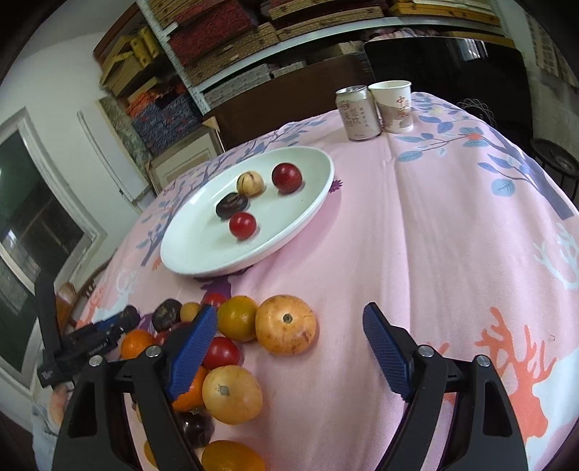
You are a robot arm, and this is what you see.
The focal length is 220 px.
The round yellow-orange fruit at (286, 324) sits 13.8 centimetres from the camera.
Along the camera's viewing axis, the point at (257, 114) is 100.6 centimetres out.
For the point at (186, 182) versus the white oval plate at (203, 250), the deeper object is the point at (186, 182).
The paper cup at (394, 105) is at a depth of 26.7 centimetres.
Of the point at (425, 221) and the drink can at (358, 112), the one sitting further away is the drink can at (358, 112).
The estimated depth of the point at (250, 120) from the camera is 103.0 centimetres.
